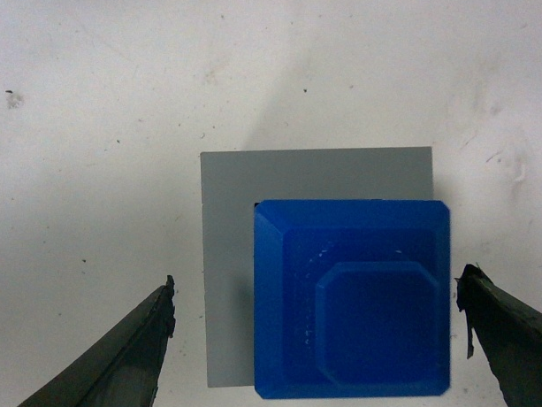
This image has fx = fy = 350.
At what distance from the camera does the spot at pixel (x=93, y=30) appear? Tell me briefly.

I'd estimate 212 millimeters.

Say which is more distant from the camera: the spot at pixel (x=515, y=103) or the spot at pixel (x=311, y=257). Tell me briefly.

That would be the spot at pixel (x=515, y=103).

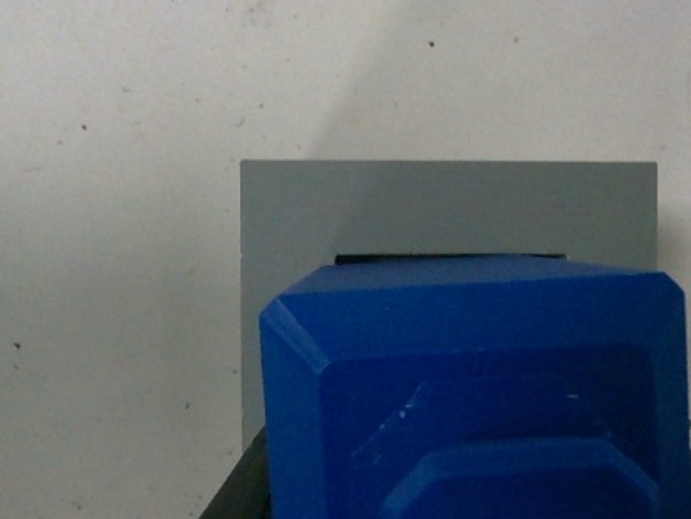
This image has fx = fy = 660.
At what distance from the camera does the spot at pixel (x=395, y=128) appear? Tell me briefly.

I'd estimate 219 millimeters.

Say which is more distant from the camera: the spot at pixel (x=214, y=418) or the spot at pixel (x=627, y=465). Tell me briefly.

That would be the spot at pixel (x=214, y=418).

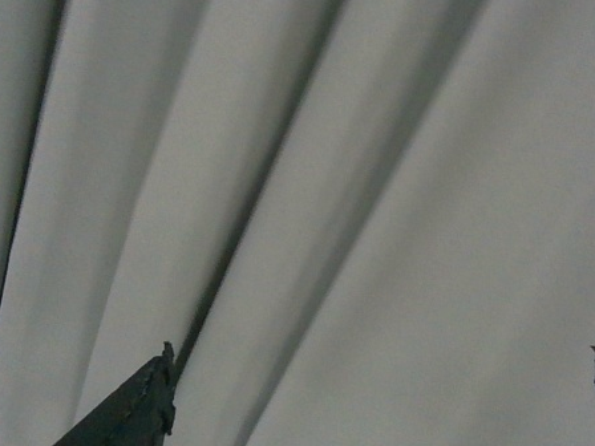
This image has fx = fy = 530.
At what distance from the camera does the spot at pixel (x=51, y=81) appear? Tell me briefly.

I'd estimate 368 millimeters.

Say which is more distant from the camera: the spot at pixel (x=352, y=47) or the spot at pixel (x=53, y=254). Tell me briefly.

That would be the spot at pixel (x=53, y=254).

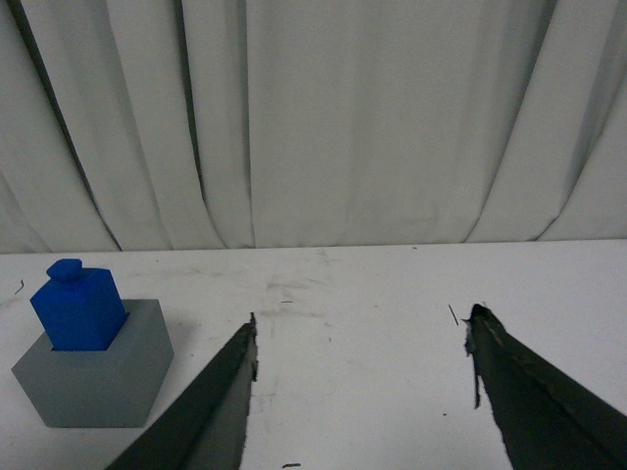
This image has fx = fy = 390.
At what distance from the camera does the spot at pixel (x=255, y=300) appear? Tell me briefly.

I'd estimate 513 millimeters.

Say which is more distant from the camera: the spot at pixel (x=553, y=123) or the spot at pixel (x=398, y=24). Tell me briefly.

That would be the spot at pixel (x=553, y=123).

